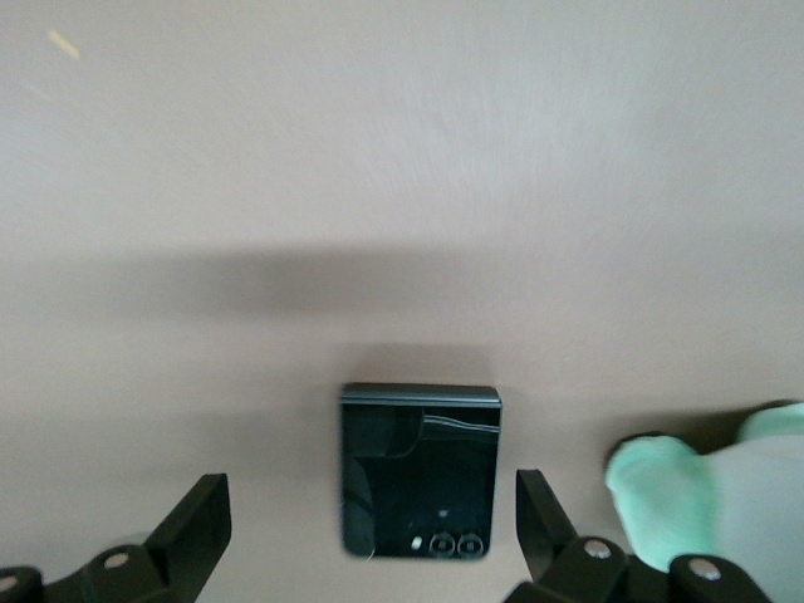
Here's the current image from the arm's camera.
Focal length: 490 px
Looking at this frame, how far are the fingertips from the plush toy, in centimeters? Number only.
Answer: 12.2
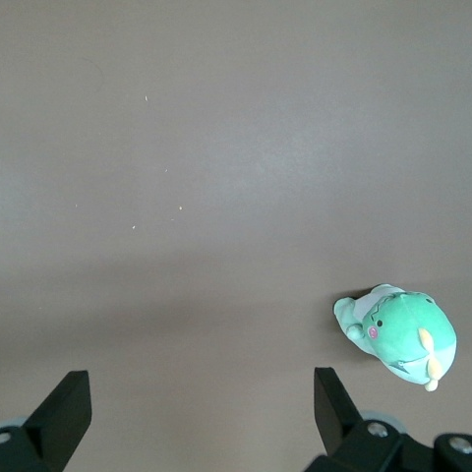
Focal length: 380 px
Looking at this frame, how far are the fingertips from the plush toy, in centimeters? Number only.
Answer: 36.2
